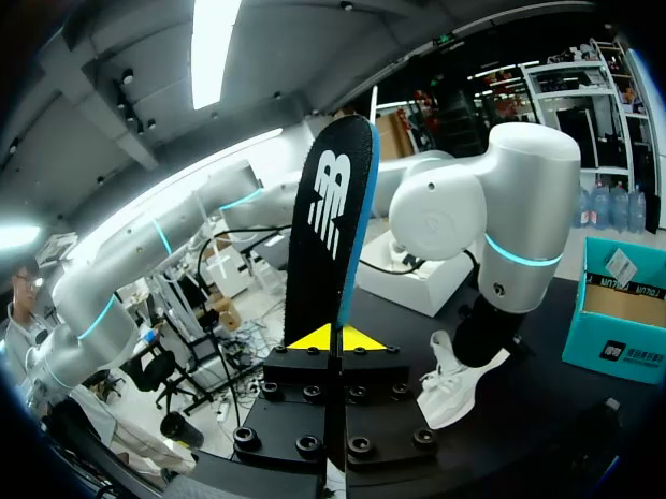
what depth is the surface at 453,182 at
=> 0.18 m
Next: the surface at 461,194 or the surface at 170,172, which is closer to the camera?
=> The surface at 461,194
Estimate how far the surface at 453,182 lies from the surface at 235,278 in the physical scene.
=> 3.88 m
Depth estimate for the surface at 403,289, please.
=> 0.66 m
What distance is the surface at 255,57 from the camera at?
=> 2.36 m
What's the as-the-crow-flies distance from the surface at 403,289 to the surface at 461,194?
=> 0.52 m
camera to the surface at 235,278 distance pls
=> 3.59 m
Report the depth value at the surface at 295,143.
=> 4.74 m
